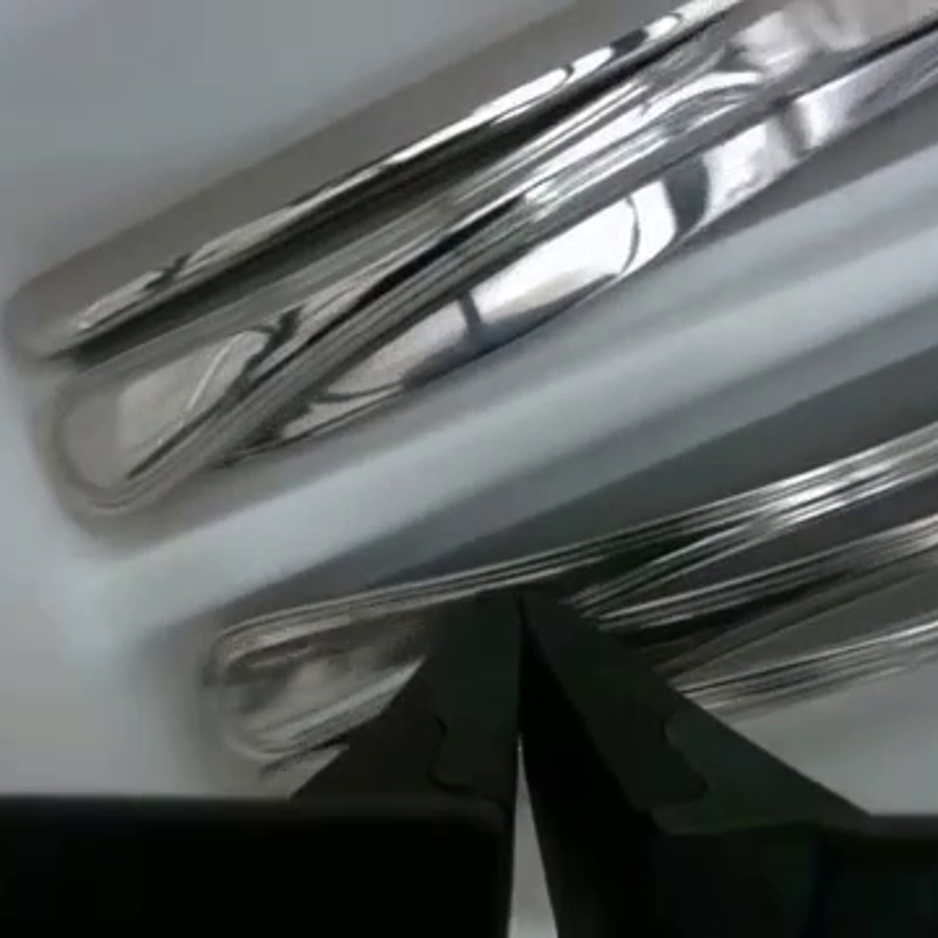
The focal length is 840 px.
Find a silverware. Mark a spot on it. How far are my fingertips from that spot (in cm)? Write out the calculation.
Where the fingertips would meet: pixel (517, 615), depth ≈ 10.9 cm
Silverware: pixel (267, 368), depth ≈ 11.5 cm
Forward = object depth - fingertip depth = 11.5 - 10.9 = 0.6 cm
Right of the fingertips ≈ -3.4 cm
Down from the fingertips ≈ -3.3 cm
Total distance = sqrt(forward^2 + right^2 + down^2) = sqrt(0.6^2 + (-3.4)^2 + (-3.3)^2) = 4.8 cm
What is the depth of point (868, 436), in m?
0.110
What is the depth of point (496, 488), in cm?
11.3
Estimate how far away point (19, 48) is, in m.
0.087
